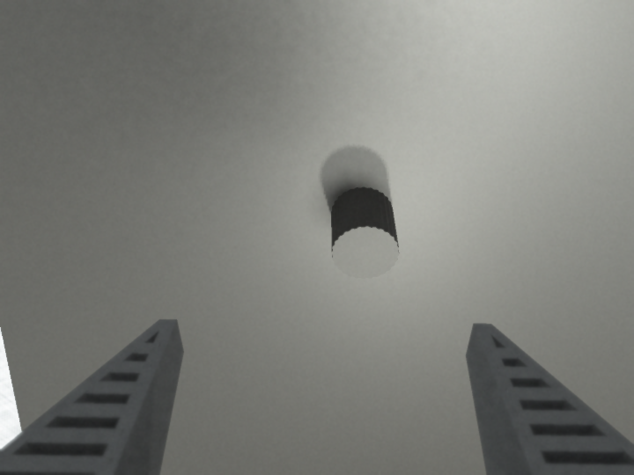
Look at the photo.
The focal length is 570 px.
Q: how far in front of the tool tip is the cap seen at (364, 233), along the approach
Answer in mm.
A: Looks like 89 millimetres.
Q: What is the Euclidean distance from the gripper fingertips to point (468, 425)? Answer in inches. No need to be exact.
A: approx 10 inches
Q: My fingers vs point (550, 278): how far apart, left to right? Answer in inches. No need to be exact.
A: 5 inches to the right, approximately.
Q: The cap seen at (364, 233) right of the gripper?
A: yes
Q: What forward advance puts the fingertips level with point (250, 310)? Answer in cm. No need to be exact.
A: 12 centimetres forward.
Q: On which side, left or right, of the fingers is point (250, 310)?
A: Left, judging by the image.
